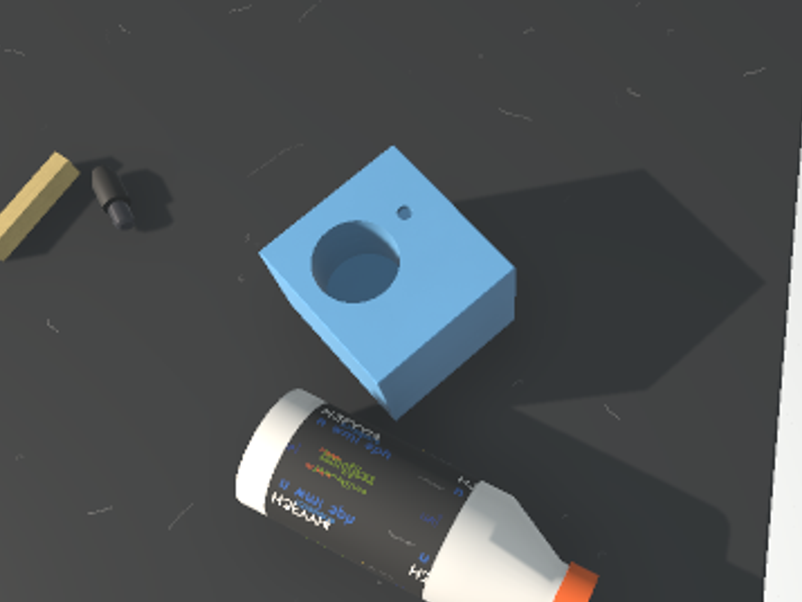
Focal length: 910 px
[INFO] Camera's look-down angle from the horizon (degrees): 68
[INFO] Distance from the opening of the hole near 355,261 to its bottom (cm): 4
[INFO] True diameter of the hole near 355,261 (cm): 4
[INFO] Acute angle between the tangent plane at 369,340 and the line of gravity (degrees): 90
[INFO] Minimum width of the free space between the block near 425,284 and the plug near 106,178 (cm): 9
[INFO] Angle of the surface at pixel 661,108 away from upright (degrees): 90
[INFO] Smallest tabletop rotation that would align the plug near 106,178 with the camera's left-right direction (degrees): 64
